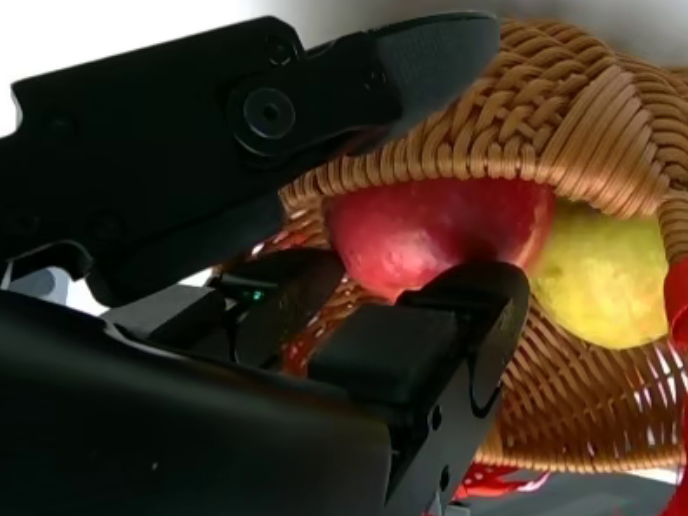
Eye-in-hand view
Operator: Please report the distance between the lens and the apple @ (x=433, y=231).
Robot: The apple @ (x=433, y=231) sits about 16.4 cm away.
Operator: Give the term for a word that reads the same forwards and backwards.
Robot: A palindrome
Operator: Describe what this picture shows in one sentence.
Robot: A black robotic gripper reaches into a brown wicker basket holding a red fruit and a yellow-green fruit.
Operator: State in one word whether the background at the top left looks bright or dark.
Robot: Bright
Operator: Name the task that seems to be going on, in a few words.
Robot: Handling fruit in a basket
